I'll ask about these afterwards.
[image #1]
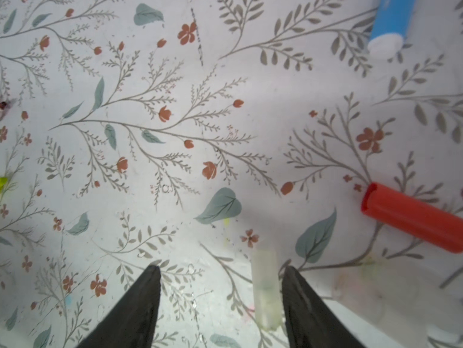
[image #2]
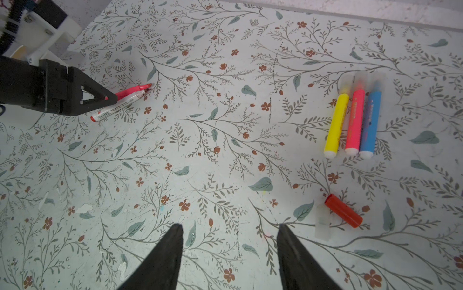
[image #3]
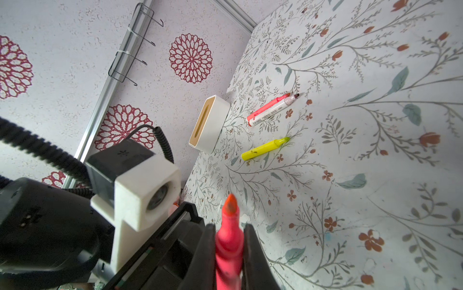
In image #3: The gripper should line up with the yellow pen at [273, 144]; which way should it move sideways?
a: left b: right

b

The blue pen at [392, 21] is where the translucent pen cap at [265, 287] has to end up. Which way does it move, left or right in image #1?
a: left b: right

b

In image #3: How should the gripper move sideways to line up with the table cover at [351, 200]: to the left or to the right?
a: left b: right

b

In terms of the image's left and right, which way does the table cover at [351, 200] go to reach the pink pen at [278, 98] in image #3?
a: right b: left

b

